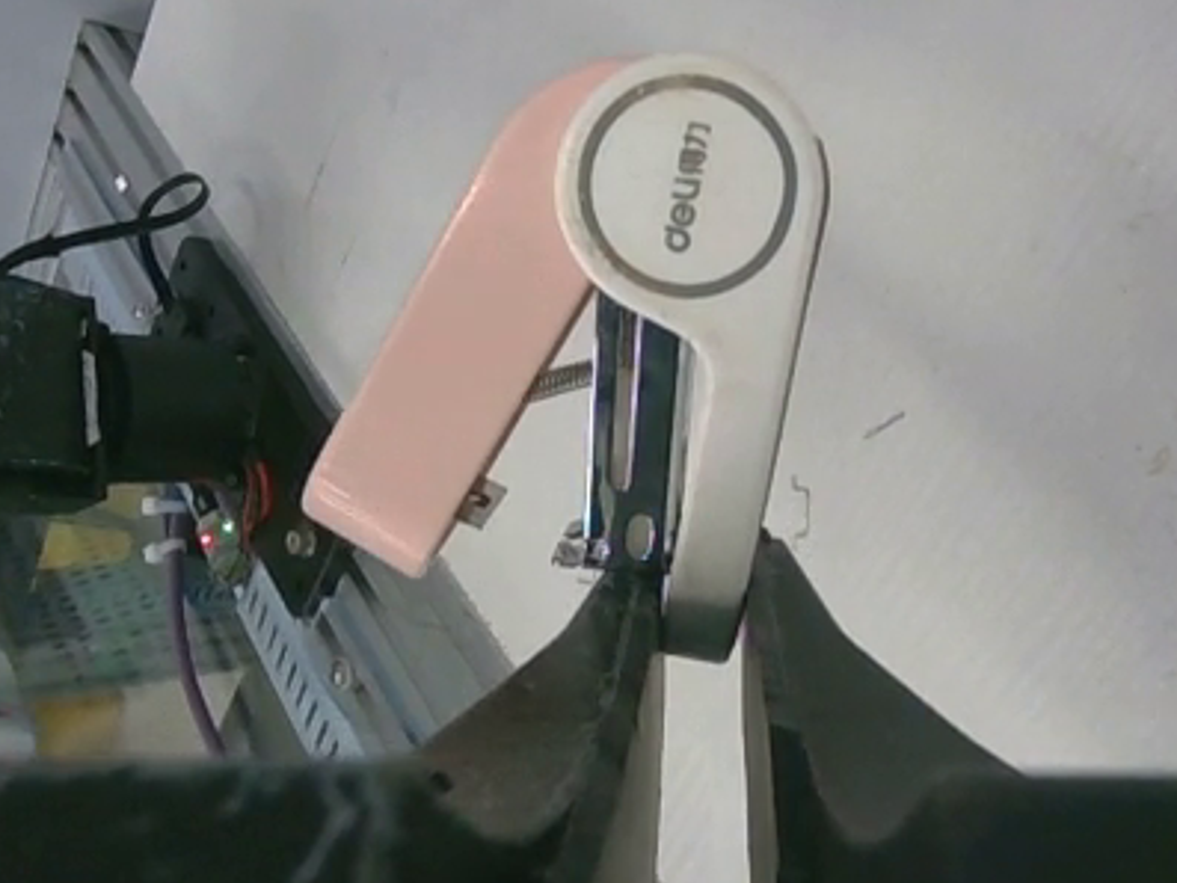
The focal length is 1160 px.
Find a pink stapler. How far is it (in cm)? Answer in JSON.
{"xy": [662, 188], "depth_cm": 11.1}
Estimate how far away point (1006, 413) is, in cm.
26.8
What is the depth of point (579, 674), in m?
0.097
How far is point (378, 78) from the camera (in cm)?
45.0
